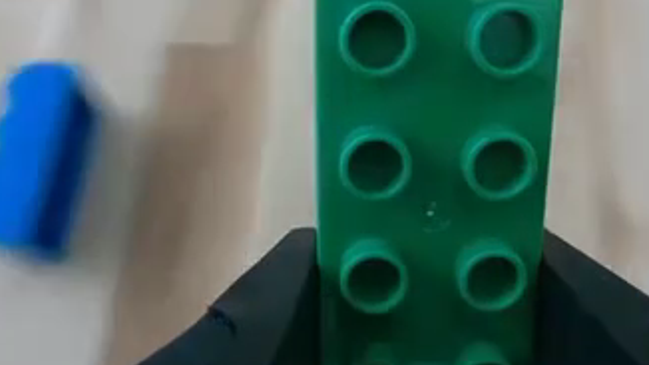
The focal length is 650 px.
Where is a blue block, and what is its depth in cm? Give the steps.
Position in the image: (30, 174)
Edges: (10, 247), (58, 63)
Apparent span = √((58 - 10)² + (247 - 63)²) = 190 px
Real span ≈ 6.5 cm
Depth = focal length · real span / apparent span = 650 · 6.5 / 190 = 22.2 cm
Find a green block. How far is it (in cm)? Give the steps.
Position in the image: (438, 44)
Edges: (318, 191), (543, 196)
Apparent span = √((543 - 318)² + (196 - 191)²) = 225 px
Real span ≈ 3.0 cm
Depth = focal length · real span / apparent span = 650 · 3.0 / 225 = 8.7 cm
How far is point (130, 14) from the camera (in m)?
0.272
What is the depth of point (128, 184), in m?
0.246
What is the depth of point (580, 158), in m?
0.259
